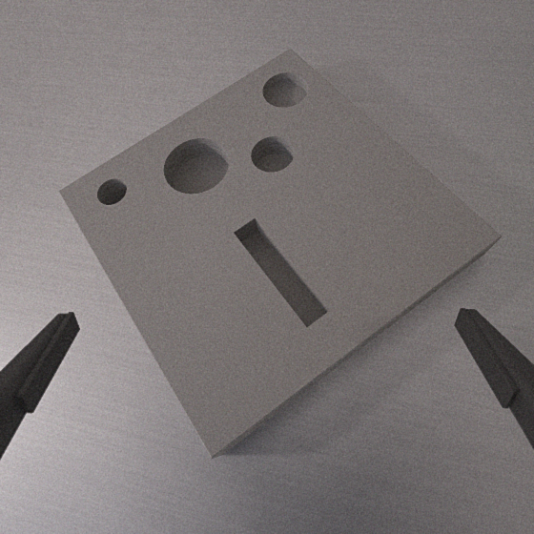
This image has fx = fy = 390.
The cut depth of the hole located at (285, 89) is 0.007 meters.
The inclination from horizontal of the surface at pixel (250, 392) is 0 deg.
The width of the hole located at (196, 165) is 0.031 meters.
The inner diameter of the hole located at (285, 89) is 0.023 meters.
